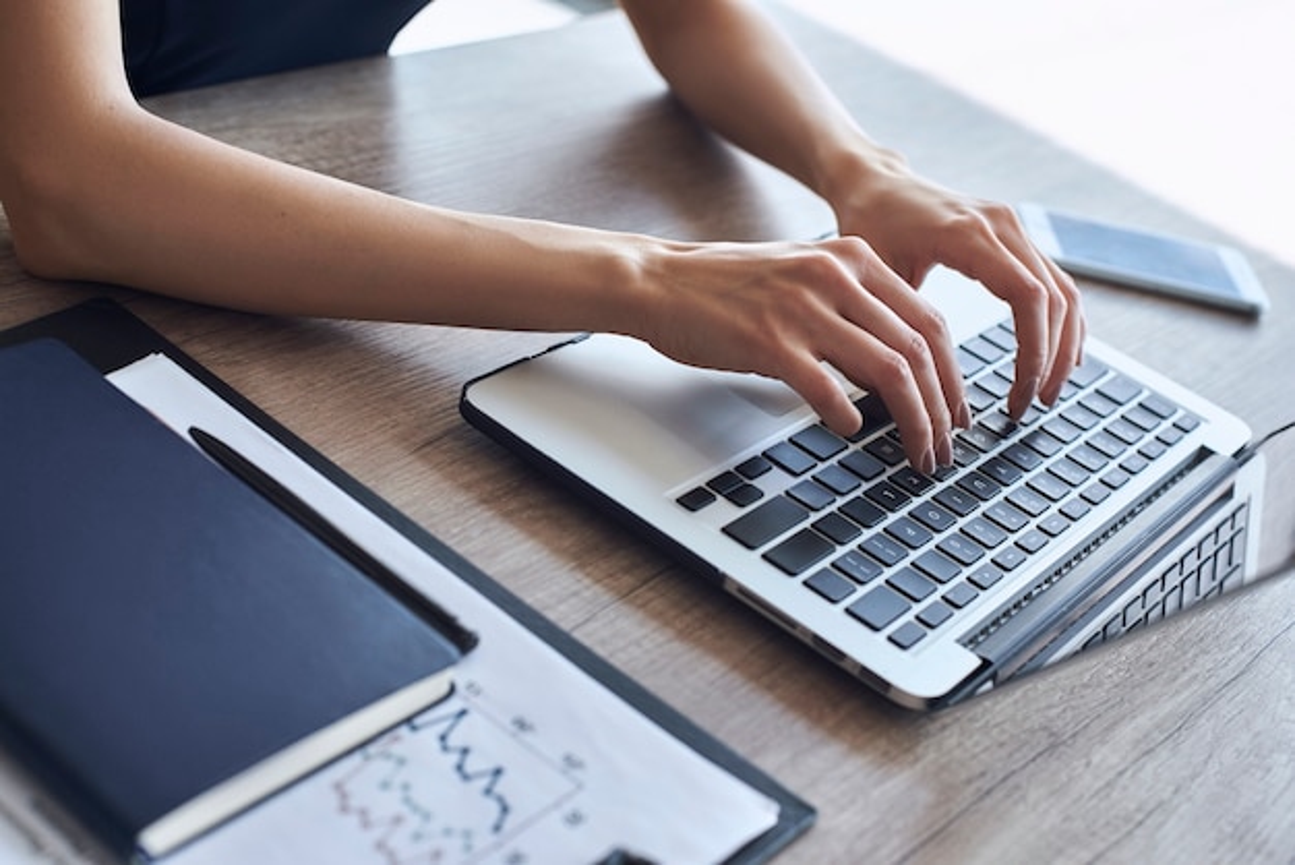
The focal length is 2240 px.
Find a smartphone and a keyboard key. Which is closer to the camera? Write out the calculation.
Smartphone: pixel (1147, 259), depth ~ 94.1 cm
Keyboard key: pixel (766, 522), depth ~ 70.7 cm
Comparison: 70.7 < 94.1
Answer: keyboard key
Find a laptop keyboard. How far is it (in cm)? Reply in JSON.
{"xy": [950, 510], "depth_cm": 73.5}
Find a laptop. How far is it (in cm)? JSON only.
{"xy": [888, 524], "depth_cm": 72.1}
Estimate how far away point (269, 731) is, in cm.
59.3
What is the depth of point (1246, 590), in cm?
74.7
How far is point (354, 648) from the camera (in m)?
0.62
